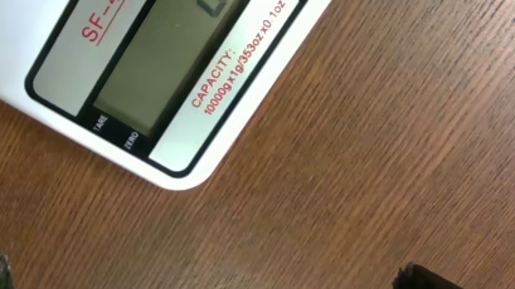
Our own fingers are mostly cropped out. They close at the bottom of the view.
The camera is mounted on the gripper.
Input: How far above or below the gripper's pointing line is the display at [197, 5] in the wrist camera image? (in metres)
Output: up: 0.055
